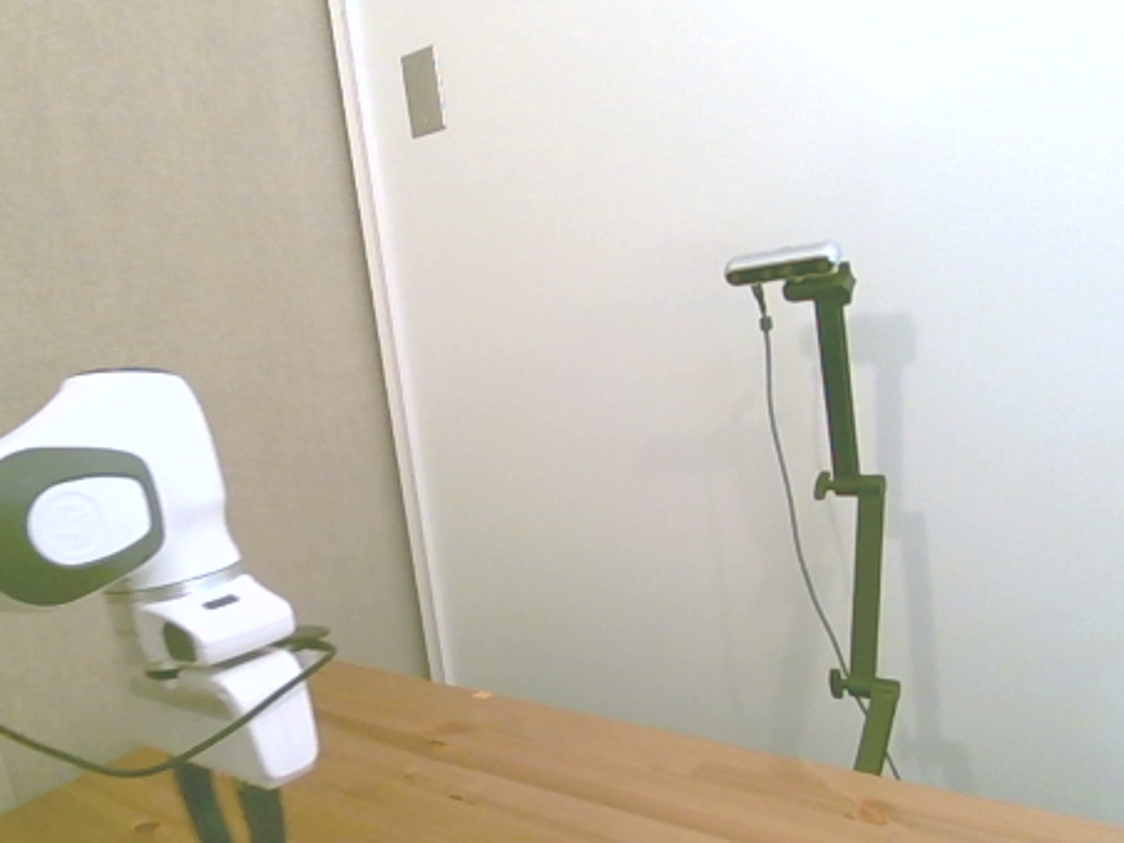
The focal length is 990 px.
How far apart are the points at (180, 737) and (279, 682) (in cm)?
11.6
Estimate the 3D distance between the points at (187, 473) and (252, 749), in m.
0.170
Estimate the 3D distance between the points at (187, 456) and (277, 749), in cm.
18.4
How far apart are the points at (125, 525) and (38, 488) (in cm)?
5.2
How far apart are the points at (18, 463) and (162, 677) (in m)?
0.168
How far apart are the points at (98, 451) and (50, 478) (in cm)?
3.7
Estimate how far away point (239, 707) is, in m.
0.568
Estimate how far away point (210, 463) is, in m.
0.613
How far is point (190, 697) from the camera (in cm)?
63.2
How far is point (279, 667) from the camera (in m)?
0.584
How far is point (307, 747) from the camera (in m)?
0.587
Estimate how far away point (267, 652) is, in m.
0.589
